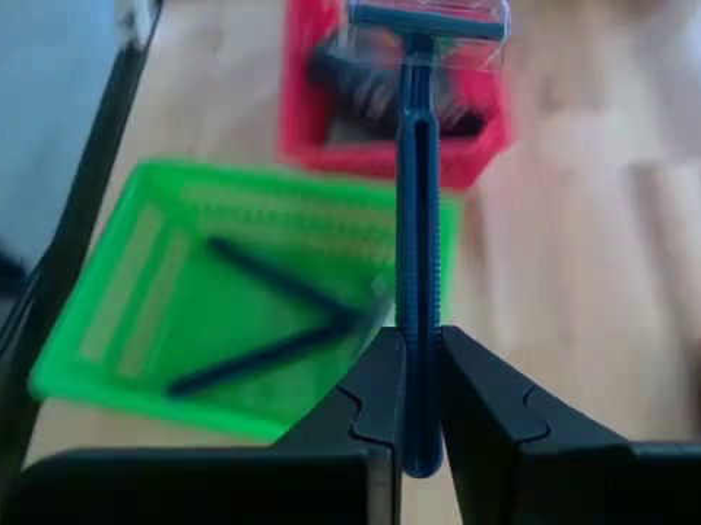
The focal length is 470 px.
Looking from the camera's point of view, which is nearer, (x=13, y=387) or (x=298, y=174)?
(x=298, y=174)

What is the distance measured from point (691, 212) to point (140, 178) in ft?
0.96

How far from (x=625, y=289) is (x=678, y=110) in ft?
0.45

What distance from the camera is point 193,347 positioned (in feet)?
0.80

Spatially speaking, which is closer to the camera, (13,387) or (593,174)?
(13,387)

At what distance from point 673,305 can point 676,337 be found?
17 mm

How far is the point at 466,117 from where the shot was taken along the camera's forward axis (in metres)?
0.24

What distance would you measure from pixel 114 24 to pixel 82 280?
0.783 feet

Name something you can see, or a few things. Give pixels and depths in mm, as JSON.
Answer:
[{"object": "green tray", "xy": [240, 315], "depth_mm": 248}, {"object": "thin blue razor", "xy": [414, 174], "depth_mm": 98}]

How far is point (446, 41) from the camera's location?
0.12 m

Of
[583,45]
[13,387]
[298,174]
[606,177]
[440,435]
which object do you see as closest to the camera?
[440,435]

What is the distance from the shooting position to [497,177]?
0.28 metres

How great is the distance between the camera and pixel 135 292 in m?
0.23

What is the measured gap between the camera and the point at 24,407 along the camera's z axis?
0.24 metres

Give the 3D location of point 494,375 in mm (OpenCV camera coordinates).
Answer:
(24, 19, 76)

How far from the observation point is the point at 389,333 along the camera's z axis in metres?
0.10

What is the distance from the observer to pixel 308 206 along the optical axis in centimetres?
22.5

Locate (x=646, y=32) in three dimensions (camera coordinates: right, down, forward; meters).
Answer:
(0.208, -0.162, 0.316)
